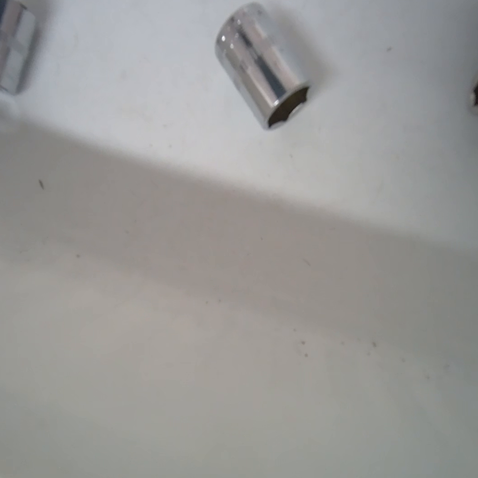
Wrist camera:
the short socket at x=254, y=54 fingertip range:
10.2 cm.
